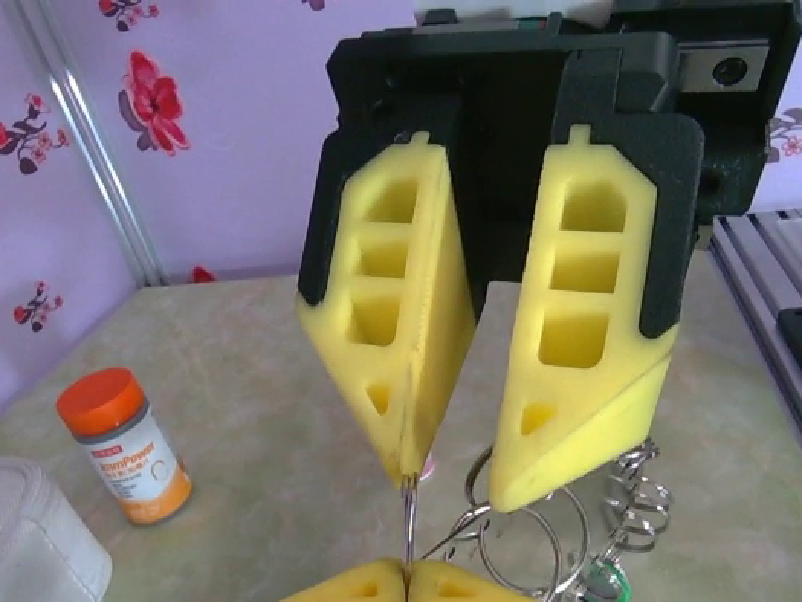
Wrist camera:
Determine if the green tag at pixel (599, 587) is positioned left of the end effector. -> no
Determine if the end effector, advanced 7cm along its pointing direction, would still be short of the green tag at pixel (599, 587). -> yes
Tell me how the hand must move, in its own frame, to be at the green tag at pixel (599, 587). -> 10.4cm to the right, 19.1cm down and 15.9cm forward
